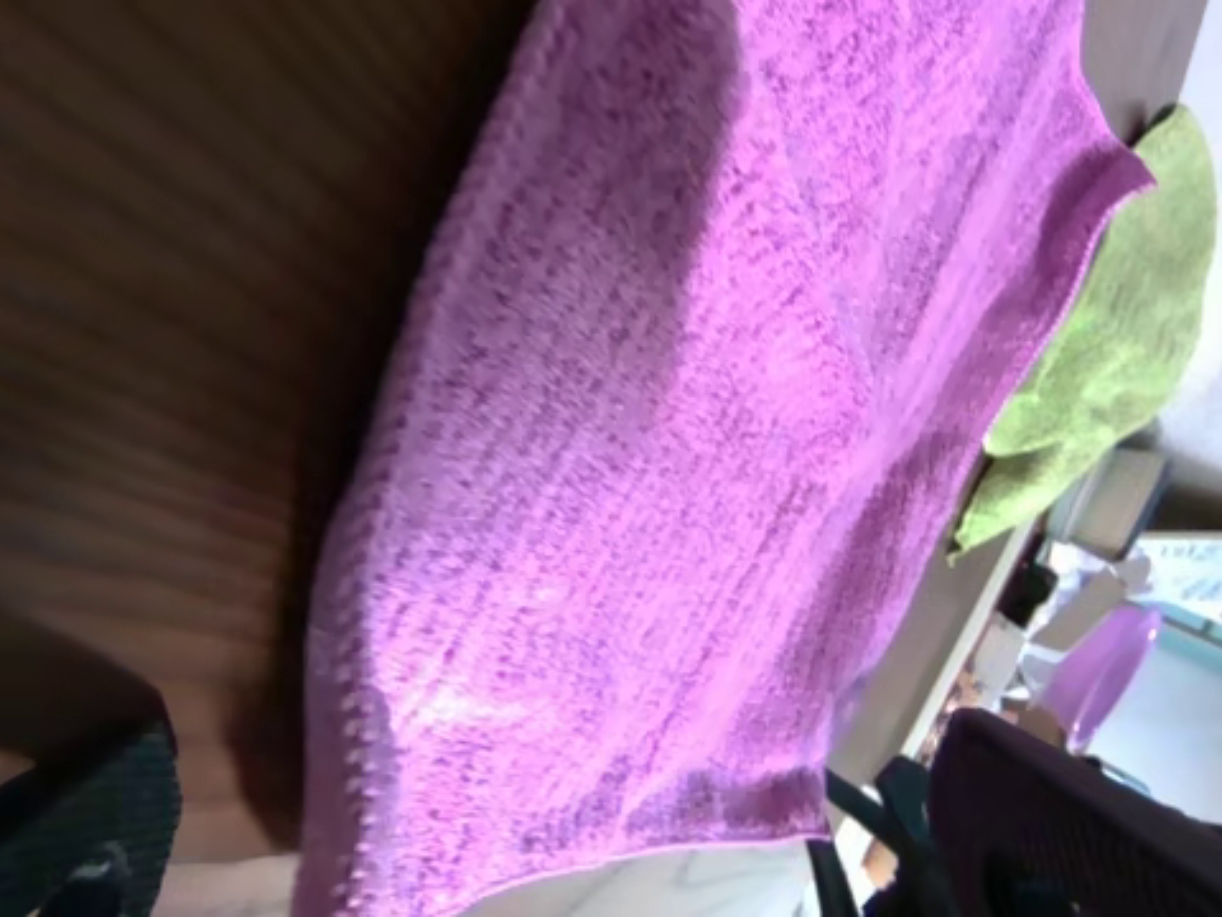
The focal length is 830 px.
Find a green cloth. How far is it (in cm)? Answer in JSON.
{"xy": [1103, 378], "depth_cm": 47.0}
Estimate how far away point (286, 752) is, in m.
0.119
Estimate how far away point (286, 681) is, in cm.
11.2
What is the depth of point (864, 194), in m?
0.186
